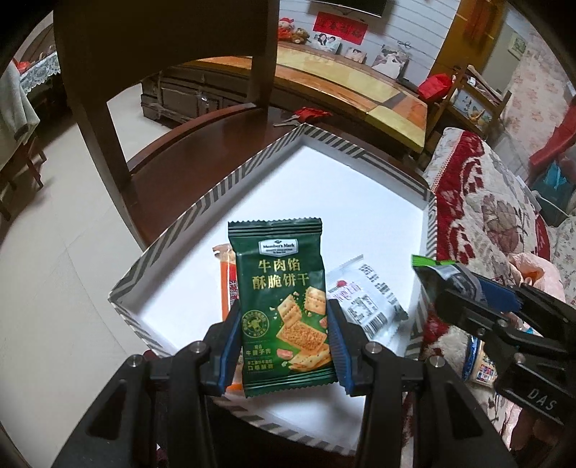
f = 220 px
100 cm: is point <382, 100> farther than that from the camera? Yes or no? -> No
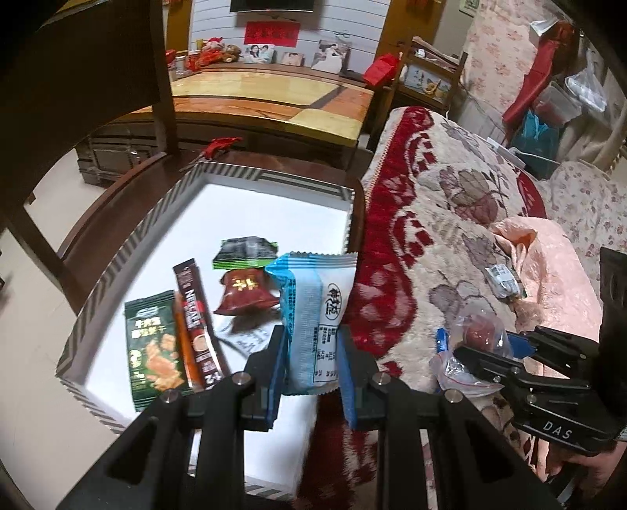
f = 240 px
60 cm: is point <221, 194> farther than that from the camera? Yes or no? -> No
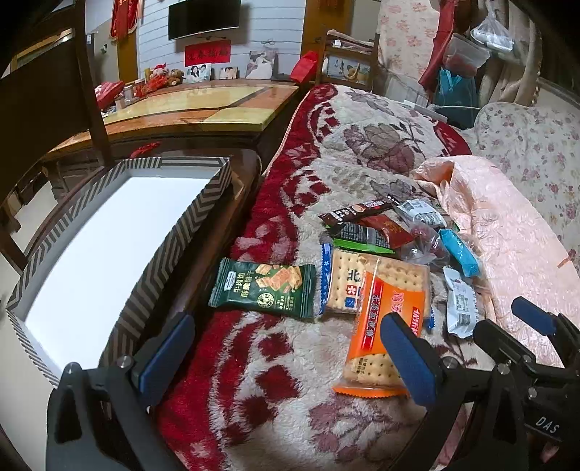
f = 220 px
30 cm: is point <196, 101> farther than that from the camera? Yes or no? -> Yes
